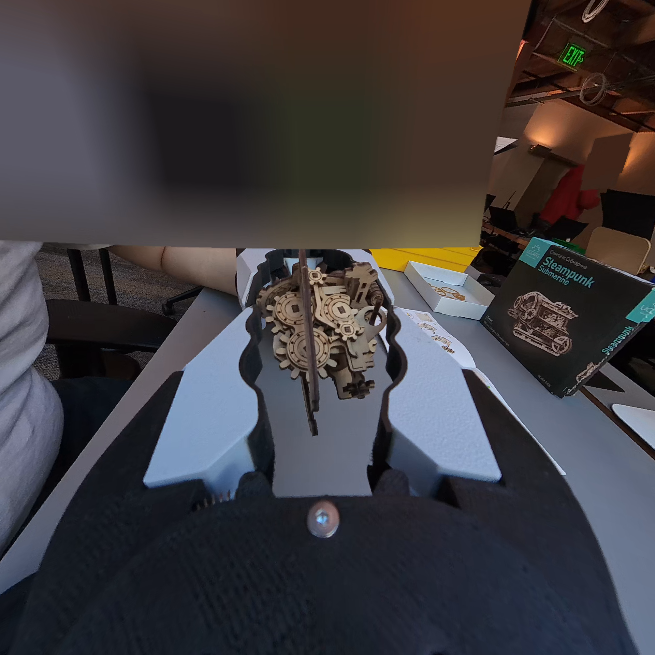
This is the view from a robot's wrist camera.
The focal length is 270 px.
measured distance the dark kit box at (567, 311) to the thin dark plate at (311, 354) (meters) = 0.432
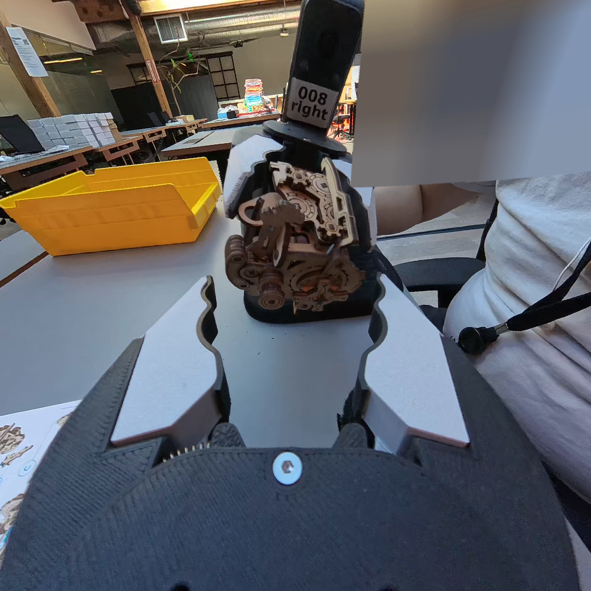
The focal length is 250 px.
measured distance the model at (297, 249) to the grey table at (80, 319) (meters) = 0.323
